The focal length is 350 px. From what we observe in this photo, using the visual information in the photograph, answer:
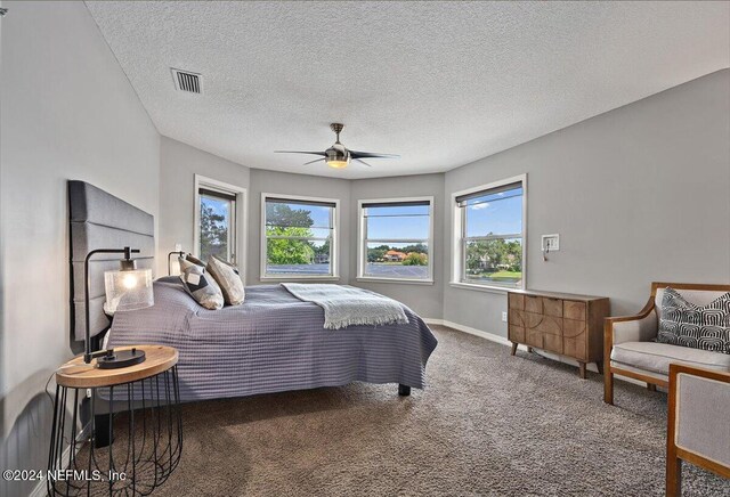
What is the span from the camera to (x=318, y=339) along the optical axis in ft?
7.90

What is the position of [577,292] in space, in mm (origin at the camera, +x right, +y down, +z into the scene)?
(2166, 447, 3609)

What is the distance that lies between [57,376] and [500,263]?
4519mm

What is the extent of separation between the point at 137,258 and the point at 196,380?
4.26ft

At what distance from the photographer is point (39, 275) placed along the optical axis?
1.55 metres

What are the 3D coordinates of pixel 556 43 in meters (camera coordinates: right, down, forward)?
(1.22, -1.31, 2.26)

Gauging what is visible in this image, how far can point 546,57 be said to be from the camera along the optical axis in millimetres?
2426

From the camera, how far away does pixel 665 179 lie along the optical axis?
9.61 feet

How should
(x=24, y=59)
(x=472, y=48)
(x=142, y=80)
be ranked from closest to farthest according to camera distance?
(x=24, y=59)
(x=472, y=48)
(x=142, y=80)

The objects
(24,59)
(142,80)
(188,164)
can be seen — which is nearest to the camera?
(24,59)

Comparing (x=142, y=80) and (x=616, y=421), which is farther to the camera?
(x=142, y=80)

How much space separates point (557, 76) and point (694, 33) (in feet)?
2.49

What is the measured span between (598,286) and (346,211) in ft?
12.7

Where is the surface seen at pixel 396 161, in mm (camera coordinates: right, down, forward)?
(443, -1232, 5004)

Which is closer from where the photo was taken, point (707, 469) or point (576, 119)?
point (707, 469)

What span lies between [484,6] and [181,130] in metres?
3.26

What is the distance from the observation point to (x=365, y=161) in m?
4.99

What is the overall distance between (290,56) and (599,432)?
3.16 metres

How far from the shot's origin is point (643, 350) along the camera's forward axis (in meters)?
2.40

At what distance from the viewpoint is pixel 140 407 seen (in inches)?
85.2

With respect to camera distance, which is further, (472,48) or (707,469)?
(472,48)

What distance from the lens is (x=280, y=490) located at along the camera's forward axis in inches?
64.4

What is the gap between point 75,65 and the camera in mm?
1878
